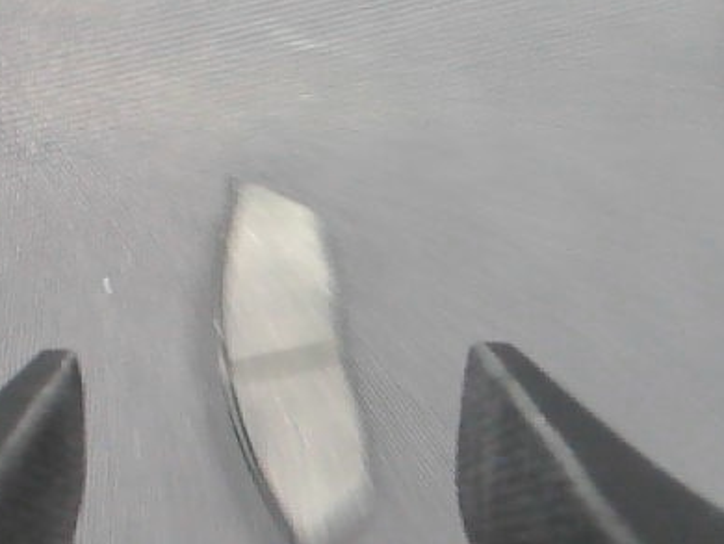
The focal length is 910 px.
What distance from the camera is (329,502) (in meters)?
0.284

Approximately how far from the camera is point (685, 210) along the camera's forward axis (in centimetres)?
34.2

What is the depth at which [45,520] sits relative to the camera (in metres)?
0.099

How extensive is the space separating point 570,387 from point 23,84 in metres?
0.207

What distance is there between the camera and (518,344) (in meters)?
0.319

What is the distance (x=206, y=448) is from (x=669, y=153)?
0.649ft

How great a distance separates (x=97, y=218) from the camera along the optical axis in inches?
11.27

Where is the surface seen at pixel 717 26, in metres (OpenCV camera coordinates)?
(0.138, -0.096, 0.366)

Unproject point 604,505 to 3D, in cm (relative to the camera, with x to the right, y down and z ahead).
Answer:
(2.0, 2.0, 8.3)

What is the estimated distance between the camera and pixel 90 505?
0.878ft

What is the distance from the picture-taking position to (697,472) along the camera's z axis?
1.051ft

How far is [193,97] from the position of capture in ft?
1.000

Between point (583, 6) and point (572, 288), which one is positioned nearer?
point (572, 288)

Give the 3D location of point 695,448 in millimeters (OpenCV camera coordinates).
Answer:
(109, 57, 322)

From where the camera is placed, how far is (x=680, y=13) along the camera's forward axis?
14.32 inches

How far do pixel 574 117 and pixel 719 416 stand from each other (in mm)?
113

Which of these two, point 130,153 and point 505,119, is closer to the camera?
point 130,153

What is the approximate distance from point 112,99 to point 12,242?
0.058m

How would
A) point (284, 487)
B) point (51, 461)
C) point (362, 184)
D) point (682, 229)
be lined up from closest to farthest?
point (51, 461) < point (284, 487) < point (362, 184) < point (682, 229)

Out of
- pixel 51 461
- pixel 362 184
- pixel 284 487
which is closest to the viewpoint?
pixel 51 461

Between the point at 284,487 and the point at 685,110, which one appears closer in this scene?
the point at 284,487

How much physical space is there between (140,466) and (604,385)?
15.3cm

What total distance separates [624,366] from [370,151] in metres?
0.111
